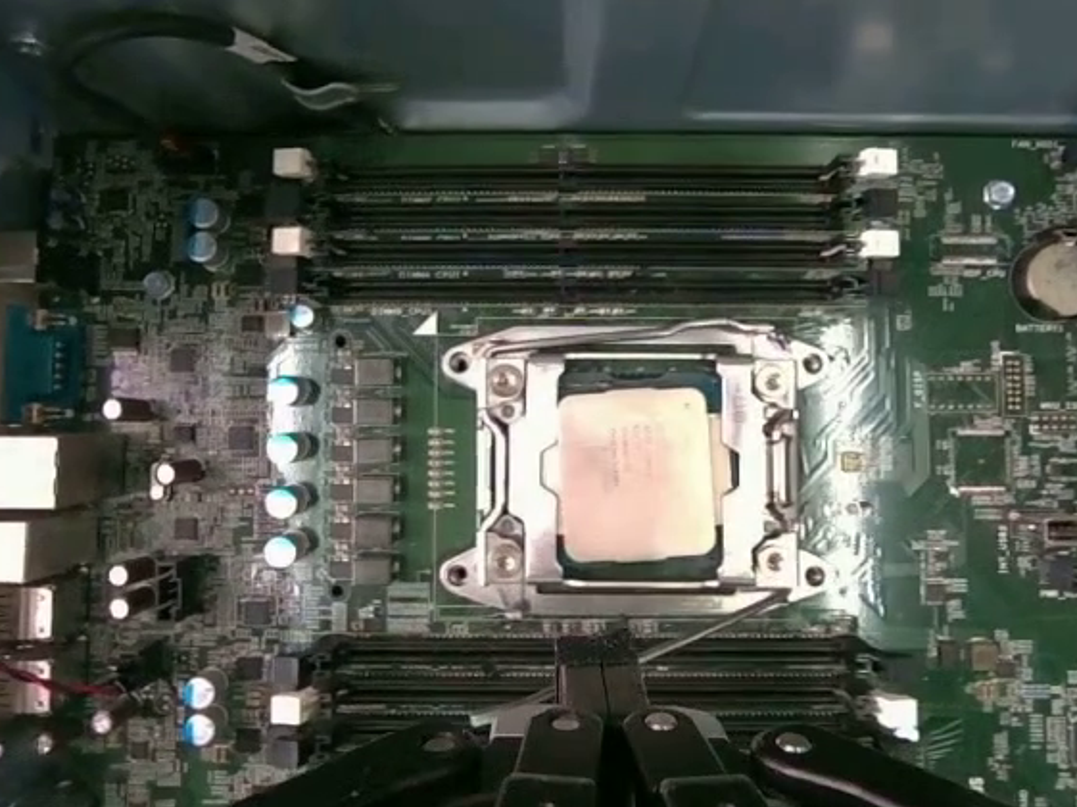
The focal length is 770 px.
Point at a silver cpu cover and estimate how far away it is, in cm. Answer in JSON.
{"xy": [621, 477], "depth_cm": 19.3}
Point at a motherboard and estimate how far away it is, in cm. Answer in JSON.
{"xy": [442, 402], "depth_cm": 20.3}
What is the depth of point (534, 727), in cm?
10.8
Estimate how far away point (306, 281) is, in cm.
19.1
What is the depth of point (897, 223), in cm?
20.6
